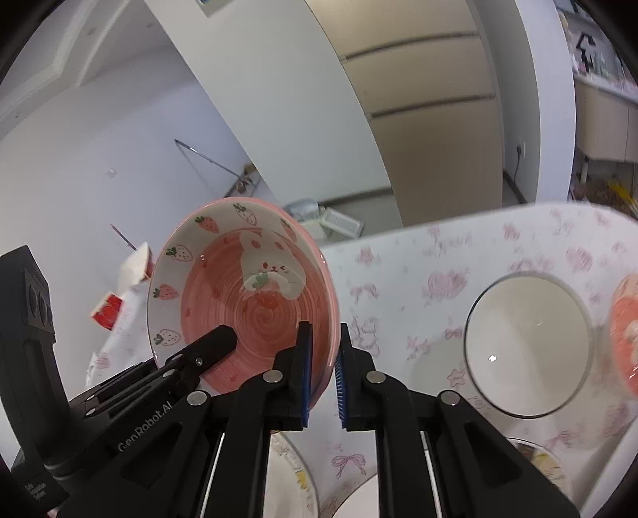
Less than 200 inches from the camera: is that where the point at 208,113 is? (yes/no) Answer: Yes
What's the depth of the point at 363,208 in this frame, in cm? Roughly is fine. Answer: Close to 158 centimetres.
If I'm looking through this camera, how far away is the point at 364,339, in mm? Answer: It's about 247 millimetres away.
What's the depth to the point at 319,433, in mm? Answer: About 196 millimetres.
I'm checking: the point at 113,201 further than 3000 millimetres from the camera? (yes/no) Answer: No
